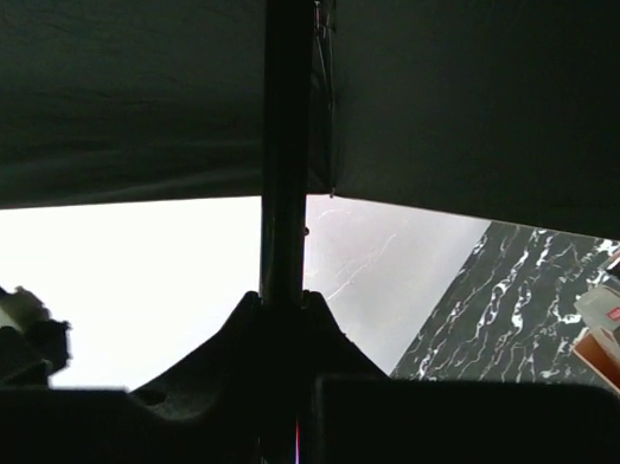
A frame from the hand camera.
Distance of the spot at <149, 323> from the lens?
76.0 cm
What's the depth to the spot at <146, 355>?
76.1 cm
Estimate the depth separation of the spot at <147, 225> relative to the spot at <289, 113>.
63.9 cm
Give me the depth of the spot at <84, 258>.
72.5 cm
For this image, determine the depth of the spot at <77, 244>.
72.1 cm
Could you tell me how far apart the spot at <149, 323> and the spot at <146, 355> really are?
4.8 cm
